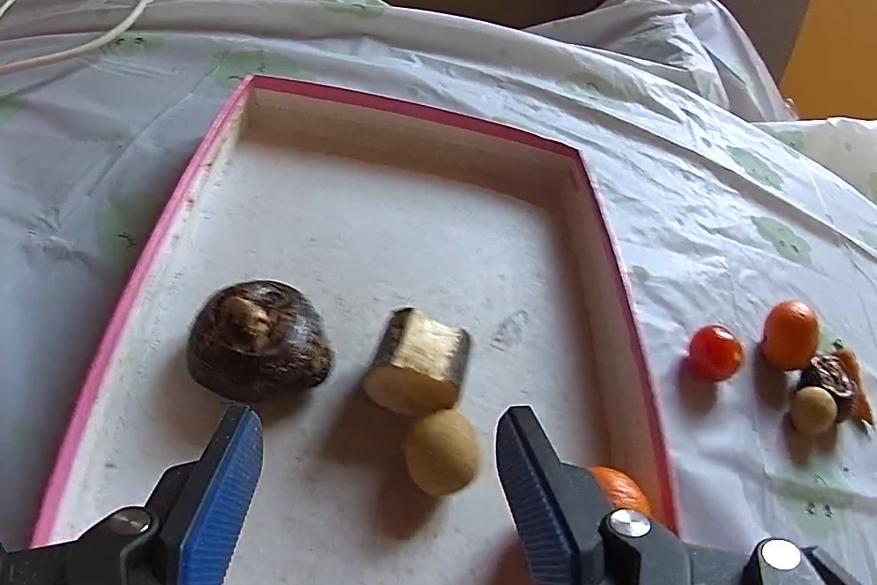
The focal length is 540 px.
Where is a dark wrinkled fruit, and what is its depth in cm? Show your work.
Position in the image: (259, 342)
Edge pixels: (186, 358), (322, 323)
Apparent span = √((322 - 186)² + (358 - 323)²) = 140 px
Actual span ≈ 4.7 cm
Depth = focal length · actual span / apparent span = 540 · 4.7 / 140 = 18.1 cm
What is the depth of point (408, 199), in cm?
26.4
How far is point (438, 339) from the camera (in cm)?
17.7
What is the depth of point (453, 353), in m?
0.176
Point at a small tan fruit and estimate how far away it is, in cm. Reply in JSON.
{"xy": [441, 446], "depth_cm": 15.8}
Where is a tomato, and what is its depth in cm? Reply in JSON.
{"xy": [715, 355], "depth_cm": 21.8}
